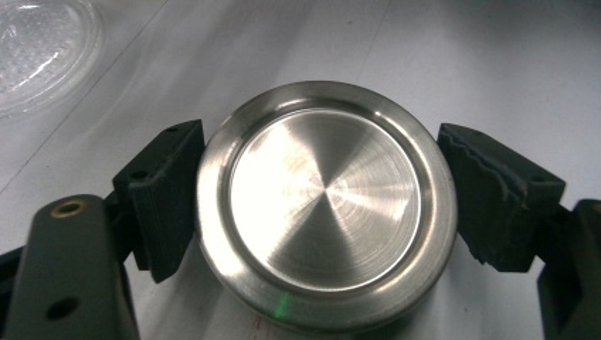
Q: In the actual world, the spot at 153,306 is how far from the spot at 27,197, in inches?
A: Just about 2 in.
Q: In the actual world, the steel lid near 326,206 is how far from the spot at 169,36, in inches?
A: Just about 4 in.
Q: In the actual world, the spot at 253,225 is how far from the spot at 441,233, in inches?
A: Just about 2 in.
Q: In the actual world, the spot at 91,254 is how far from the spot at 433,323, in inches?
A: Just about 4 in.
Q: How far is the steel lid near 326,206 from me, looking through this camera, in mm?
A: 77 mm or so.
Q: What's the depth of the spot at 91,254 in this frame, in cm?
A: It's about 6 cm away.
